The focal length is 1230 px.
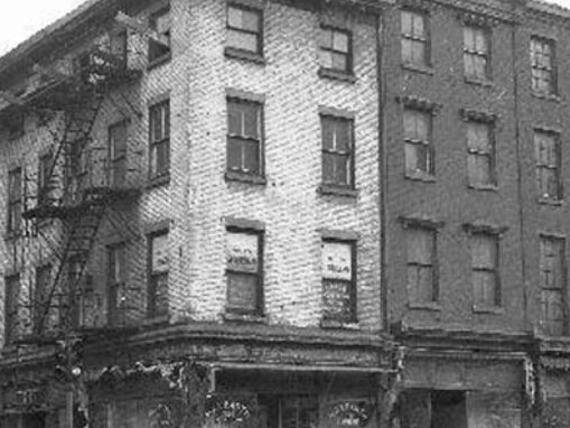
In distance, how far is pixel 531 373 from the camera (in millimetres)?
34309

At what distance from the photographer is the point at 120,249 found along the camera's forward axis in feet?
106

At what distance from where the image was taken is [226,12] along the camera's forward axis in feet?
101

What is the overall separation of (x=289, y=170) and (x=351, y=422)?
21.6 feet

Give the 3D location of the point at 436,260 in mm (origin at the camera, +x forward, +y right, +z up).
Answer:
(33361, 4099, -1260)

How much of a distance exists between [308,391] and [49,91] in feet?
35.6

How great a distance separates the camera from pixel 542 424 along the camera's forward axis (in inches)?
1363

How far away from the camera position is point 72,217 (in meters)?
33.9

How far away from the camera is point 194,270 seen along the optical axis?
28.9 metres

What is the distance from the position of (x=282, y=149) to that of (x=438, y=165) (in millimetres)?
5195

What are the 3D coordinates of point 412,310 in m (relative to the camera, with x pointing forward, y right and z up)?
(32.42, 3.36, -2.55)

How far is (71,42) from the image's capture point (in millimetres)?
35887

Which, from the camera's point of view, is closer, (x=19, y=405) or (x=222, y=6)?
(x=222, y=6)

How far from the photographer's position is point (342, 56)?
108ft

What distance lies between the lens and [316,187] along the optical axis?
3128cm

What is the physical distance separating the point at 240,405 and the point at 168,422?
5.78ft

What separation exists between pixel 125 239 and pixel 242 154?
153 inches

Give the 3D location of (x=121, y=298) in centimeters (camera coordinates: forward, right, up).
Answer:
(3196, -423, -219)

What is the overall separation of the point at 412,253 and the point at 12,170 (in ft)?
44.1

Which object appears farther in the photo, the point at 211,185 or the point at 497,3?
the point at 497,3

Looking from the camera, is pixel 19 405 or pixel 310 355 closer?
pixel 310 355
